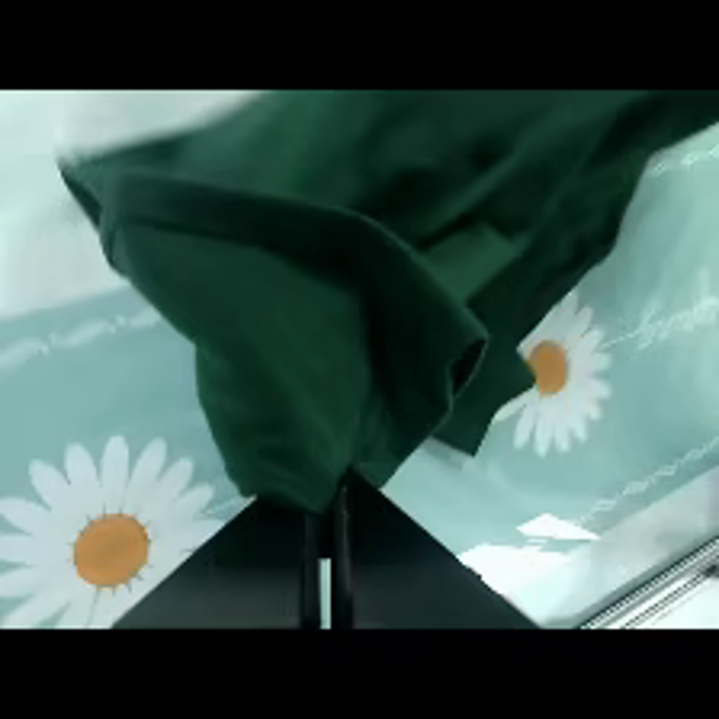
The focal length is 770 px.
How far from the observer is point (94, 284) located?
39.1 centimetres

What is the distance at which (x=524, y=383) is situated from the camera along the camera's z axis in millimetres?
495

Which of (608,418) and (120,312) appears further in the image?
(608,418)

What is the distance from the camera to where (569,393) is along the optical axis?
1.770 feet

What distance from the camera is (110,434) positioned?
0.39 metres

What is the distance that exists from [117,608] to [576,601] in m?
0.32

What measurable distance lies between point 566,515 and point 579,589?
2.16 inches

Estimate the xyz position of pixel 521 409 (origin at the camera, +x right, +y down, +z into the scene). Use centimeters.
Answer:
(12.5, 2.5, 51.8)

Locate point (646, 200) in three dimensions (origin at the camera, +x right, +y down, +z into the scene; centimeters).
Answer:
(23.3, -12.8, 57.5)

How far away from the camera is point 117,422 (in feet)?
1.29

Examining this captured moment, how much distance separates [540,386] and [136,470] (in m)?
0.28

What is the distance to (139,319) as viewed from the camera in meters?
0.40

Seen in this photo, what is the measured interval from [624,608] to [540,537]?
9.6 cm

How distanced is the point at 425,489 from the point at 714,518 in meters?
0.28

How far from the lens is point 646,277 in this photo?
577mm

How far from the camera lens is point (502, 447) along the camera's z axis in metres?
0.51

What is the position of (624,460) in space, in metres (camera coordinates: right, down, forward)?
(0.212, 0.065, 0.564)

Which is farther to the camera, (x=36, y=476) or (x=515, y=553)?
(x=515, y=553)

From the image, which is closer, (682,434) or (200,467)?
(200,467)

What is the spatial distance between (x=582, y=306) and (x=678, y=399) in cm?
12.1

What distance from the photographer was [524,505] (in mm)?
519
